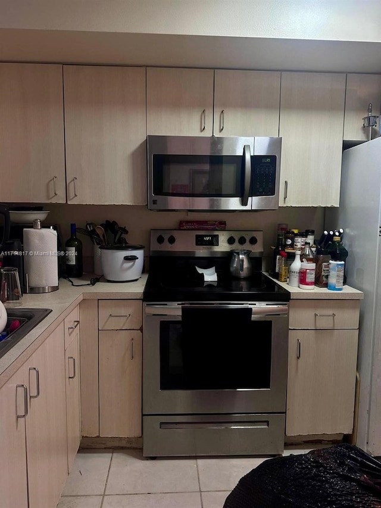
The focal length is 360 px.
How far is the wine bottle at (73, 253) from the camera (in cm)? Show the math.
Edge pixels: (73, 223), (74, 277)
Real span ≈ 33.9 cm
Apparent span = √((74 − 73)² + (277 − 223)²) = 54 px
Depth = focal length × real span / apparent span = 360 × 33.9 / 54 = 226.0 cm
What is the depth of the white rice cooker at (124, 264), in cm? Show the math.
Edge pixels: (101, 263), (143, 263)
Real span ≈ 24.1 cm
Apparent span = 143 − 101 = 42 px
Depth = focal length × real span / apparent span = 360 × 24.1 / 42 = 206.6 cm
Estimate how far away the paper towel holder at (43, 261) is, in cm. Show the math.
Edge pixels: (38, 219), (40, 293)
Real span ≈ 38.4 cm
Apparent span = √((40 − 38)² + (293 − 219)²) = 74 px
Depth = focal length × real span / apparent span = 360 × 38.4 / 74 = 186.8 cm
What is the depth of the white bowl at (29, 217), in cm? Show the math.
Edge pixels: (9, 216), (47, 216)
Real span ≈ 21.2 cm
Apparent span = 47 − 9 = 38 px
Depth = focal length × real span / apparent span = 360 × 21.2 / 38 = 200.8 cm
